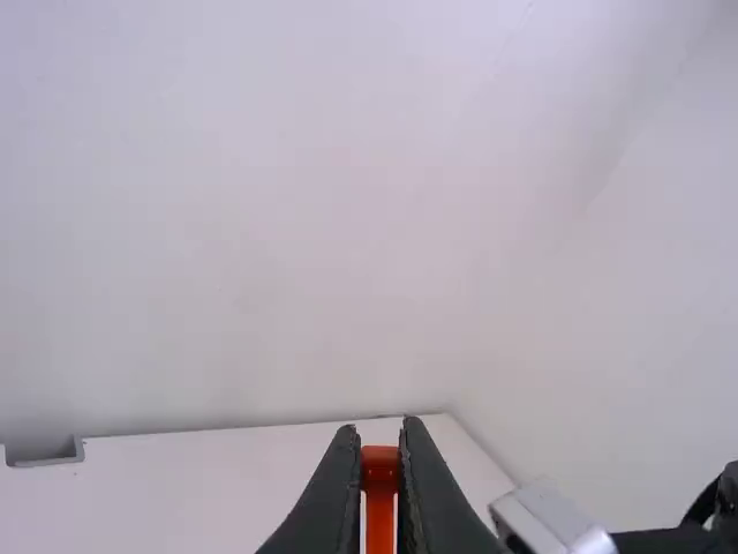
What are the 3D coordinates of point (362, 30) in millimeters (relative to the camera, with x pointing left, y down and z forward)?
(17, -261, 466)

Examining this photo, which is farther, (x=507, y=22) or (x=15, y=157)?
(x=507, y=22)

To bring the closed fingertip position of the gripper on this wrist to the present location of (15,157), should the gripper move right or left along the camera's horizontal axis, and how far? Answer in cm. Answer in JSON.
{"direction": "left", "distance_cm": 28.5}

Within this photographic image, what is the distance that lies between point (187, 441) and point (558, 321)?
0.729 m

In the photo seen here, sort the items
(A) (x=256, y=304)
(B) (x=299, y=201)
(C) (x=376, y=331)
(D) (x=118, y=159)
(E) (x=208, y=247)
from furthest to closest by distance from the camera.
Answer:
(C) (x=376, y=331), (A) (x=256, y=304), (B) (x=299, y=201), (E) (x=208, y=247), (D) (x=118, y=159)

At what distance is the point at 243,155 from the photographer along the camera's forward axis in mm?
459

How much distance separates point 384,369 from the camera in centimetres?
82.1

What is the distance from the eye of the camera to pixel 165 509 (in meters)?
0.474

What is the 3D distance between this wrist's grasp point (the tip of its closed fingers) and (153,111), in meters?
0.399

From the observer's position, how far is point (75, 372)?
468mm

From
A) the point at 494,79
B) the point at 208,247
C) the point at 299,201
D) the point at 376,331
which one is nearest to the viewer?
the point at 208,247

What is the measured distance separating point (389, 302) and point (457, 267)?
0.494 feet

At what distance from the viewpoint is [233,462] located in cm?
58.1

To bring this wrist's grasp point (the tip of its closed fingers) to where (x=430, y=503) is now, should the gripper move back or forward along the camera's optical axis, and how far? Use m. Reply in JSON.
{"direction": "back", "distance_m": 0.033}

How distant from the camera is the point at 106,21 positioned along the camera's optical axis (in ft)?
1.115

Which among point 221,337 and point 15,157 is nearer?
point 15,157

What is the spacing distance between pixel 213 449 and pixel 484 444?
0.626 m

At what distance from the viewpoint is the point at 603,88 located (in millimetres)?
784

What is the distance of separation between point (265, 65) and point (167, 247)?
0.205 metres

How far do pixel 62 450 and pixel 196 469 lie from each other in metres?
0.142

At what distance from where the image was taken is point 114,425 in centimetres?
52.9

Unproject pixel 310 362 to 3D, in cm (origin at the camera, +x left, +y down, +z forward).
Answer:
(10.4, 12.4, 68.8)

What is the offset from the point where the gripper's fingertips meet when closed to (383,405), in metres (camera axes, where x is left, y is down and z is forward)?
(-0.008, 0.209, 0.788)

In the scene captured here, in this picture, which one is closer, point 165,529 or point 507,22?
point 165,529

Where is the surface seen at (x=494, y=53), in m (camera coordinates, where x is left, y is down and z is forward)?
(-0.152, -0.301, 0.591)

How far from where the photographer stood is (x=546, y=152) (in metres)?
0.779

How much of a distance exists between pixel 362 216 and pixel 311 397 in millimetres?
318
